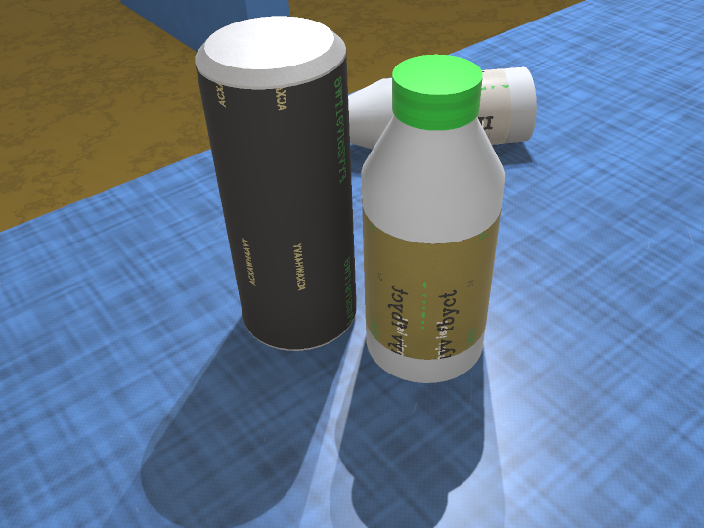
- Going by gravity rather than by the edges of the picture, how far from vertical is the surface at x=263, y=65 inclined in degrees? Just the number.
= 89
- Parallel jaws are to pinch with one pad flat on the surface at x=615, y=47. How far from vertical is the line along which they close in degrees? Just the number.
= 0
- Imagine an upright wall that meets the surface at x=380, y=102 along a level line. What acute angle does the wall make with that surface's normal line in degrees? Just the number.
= 41
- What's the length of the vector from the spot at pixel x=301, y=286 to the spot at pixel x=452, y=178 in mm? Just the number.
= 81
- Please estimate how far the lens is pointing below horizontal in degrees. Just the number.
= 41
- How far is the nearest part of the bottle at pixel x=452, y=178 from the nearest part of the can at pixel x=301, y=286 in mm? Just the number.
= 6
